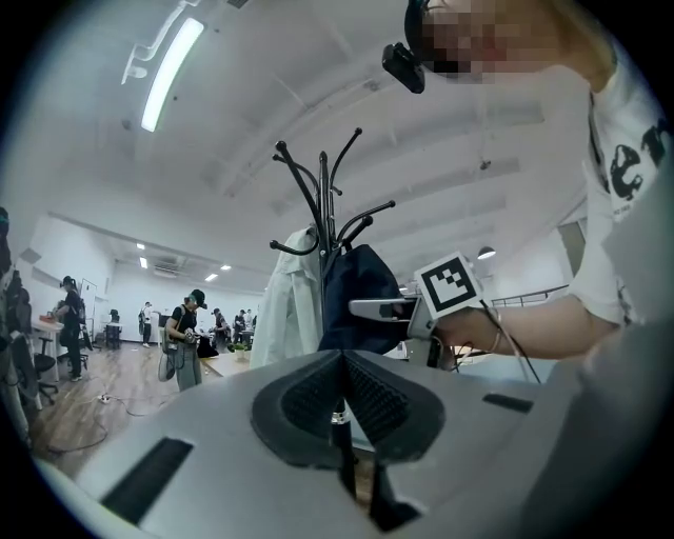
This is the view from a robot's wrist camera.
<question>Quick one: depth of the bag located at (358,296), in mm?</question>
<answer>277 millimetres</answer>
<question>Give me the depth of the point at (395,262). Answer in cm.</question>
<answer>629.0 centimetres</answer>
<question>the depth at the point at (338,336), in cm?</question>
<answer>25.1 centimetres</answer>
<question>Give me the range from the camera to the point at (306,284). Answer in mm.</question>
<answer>437 millimetres</answer>
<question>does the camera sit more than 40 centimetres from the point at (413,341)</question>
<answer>No</answer>
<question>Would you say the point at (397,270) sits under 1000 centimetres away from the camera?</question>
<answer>Yes</answer>
